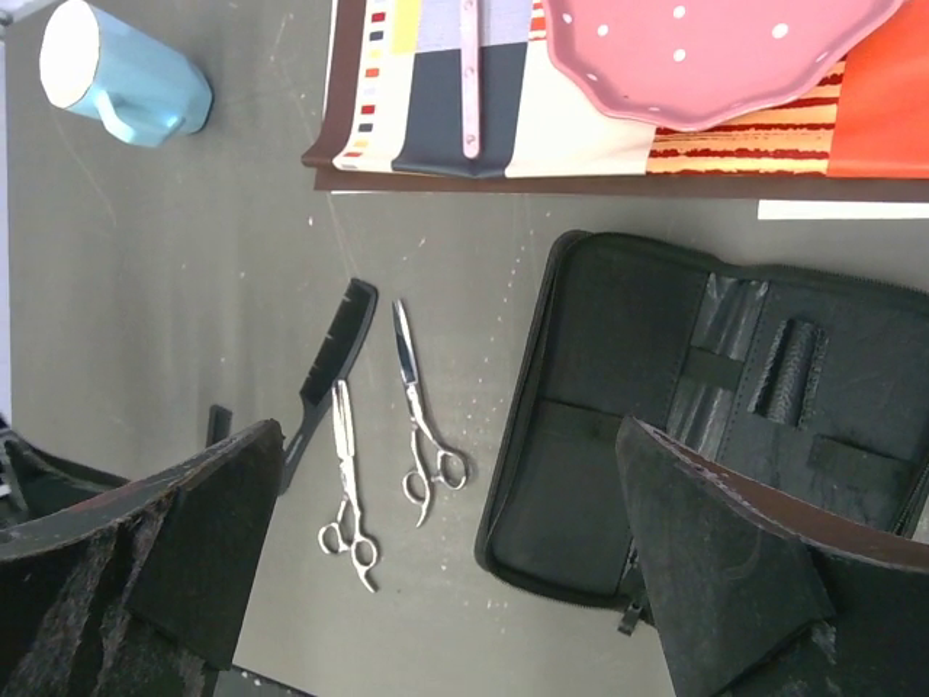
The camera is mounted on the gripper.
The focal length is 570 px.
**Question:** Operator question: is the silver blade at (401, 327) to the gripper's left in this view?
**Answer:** yes

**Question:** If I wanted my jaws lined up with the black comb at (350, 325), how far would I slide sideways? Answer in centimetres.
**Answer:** 8.6 cm to the left

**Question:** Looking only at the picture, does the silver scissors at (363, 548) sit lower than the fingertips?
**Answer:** yes

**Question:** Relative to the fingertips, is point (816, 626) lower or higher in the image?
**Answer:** lower

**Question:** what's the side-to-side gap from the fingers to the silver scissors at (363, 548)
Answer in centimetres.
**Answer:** 7.6 cm to the left

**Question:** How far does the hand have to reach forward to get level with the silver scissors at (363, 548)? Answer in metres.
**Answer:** 0.091 m

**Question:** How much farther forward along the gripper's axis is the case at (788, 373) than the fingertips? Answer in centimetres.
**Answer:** 10.3 cm

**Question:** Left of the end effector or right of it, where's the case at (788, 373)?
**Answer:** right

